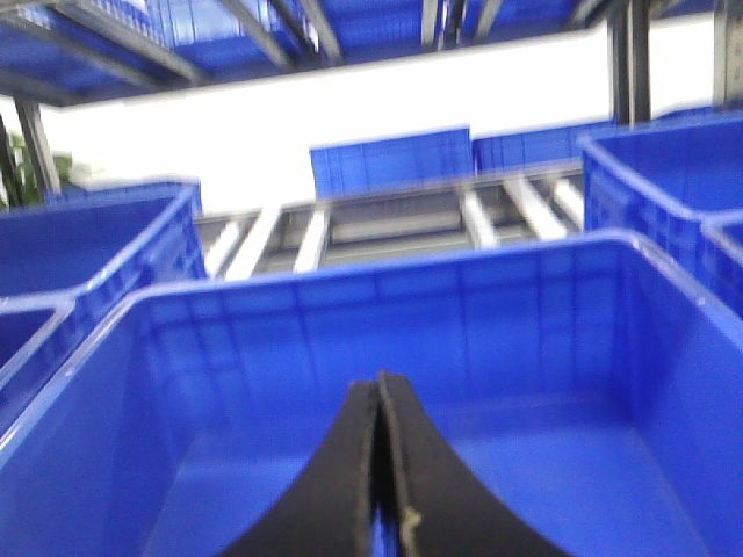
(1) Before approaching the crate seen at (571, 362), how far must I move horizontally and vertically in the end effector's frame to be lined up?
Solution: right by 6.8in, down by 7.0in
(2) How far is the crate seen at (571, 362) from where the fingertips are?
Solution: 16.3in
